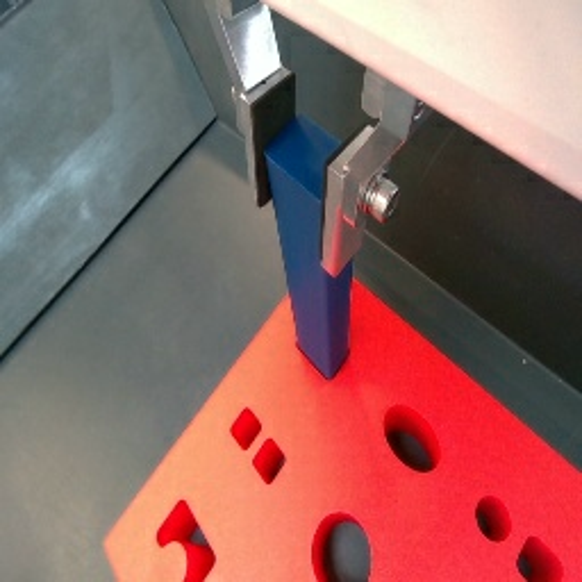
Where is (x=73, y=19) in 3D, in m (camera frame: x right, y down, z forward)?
(-0.248, -0.240, 0.414)

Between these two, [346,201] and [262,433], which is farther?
[262,433]

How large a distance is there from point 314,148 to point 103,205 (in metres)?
0.373

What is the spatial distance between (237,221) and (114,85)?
0.675ft

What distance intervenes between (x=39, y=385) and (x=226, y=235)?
0.229 metres

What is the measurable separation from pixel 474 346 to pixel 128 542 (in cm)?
27.9

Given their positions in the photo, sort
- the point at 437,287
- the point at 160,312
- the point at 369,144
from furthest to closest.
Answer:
1. the point at 160,312
2. the point at 437,287
3. the point at 369,144

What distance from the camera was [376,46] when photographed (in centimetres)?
7.5

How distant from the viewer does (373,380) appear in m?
0.243

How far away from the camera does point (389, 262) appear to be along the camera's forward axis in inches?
13.02

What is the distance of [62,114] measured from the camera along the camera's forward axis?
0.411 m

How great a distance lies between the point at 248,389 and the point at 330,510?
84 millimetres

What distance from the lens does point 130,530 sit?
24.2 centimetres

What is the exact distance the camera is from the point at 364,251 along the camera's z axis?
342 mm

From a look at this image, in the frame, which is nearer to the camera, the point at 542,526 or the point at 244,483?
the point at 542,526

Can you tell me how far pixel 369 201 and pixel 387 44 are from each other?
0.135 feet

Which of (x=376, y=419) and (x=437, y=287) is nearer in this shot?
(x=376, y=419)

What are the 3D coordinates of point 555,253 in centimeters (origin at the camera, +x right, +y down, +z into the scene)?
(17.1, -1.8, 22.2)

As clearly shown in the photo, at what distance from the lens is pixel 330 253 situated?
131 mm

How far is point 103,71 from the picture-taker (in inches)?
16.69

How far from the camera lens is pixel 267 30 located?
0.122 metres

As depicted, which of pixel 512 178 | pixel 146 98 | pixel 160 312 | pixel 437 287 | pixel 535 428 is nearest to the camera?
pixel 512 178

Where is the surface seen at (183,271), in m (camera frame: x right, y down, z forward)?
(-0.110, -0.016, 0.383)
